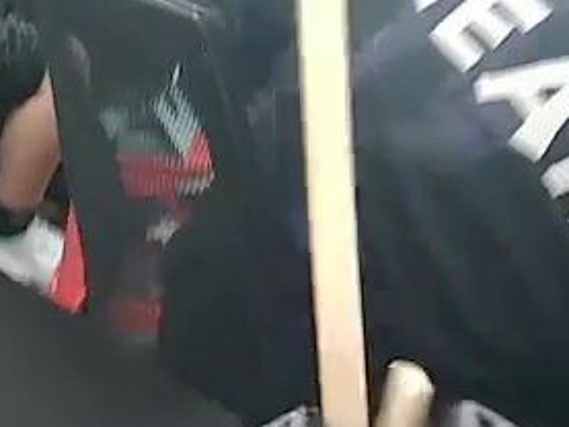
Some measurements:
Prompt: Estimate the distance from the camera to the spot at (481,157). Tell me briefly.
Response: Roughly 46 cm.

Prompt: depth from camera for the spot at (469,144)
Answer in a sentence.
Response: It's 46 cm away.

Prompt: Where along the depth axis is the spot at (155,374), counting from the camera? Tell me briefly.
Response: 54 cm.

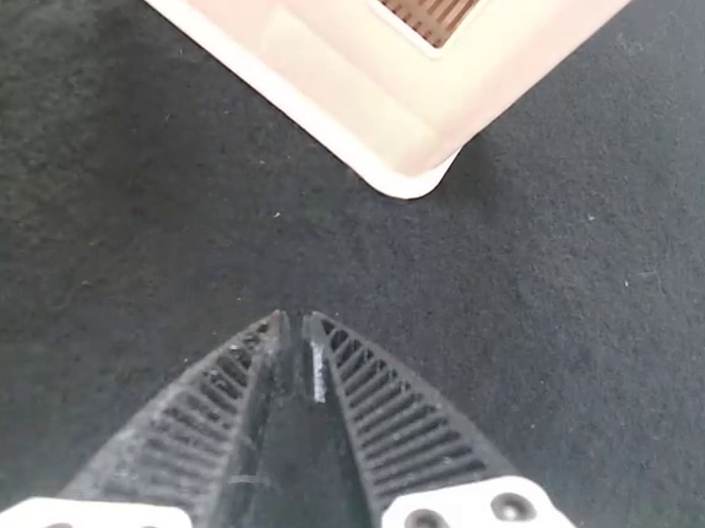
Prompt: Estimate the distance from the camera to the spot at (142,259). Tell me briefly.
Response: Roughly 15 cm.

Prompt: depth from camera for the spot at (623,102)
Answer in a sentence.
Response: It's 26 cm away.

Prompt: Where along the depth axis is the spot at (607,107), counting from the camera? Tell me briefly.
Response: 25 cm.

